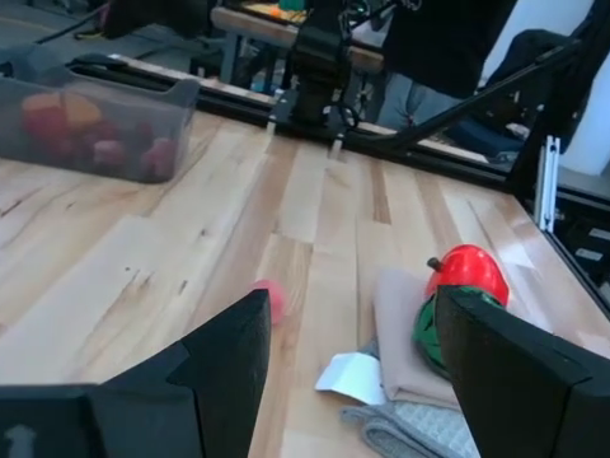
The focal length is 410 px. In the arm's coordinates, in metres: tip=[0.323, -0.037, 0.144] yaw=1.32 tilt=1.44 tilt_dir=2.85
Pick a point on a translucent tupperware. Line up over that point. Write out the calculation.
Translucent tupperware: pixel (64, 120)
Going straight down, the gripper lands: below the image
Gap right in the image ≈ -0.229 m
Gap up in the image ≈ 0.299 m
Image right, in the arm's axes = (cos(yaw), sin(yaw)) = (cos(1.32), sin(1.32)) = (0.248, 0.969)
Image up, in the arm's axes = (-sin(yaw), cos(yaw)) = (-0.969, 0.248)
Move = gap right × image right + gap up × image up = -0.229 × (0.248, 0.969) + 0.299 × (-0.969, 0.248) = (-0.347, -0.148) m
Target = tip + move = (0.323, -0.037) + (-0.347, -0.148) = (-0.024, -0.185) m
Distance to move = √((-0.347)² + (-0.148)²) = 0.377 m
Lined up to begin with (within 0.02 m)? 0.377 ≥ 0.02, so no
